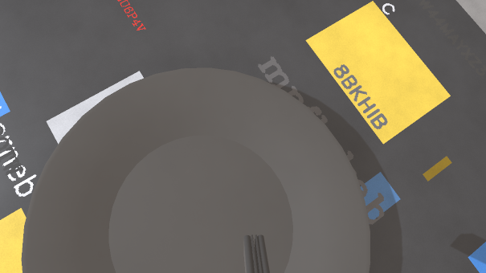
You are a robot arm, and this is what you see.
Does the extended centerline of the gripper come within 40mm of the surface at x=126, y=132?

No

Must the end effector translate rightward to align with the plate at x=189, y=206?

No

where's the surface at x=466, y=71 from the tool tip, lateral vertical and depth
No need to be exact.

200mm to the right, 37mm up, 167mm forward

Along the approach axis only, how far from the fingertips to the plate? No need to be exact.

83mm

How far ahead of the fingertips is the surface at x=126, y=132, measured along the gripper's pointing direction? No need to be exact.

104mm

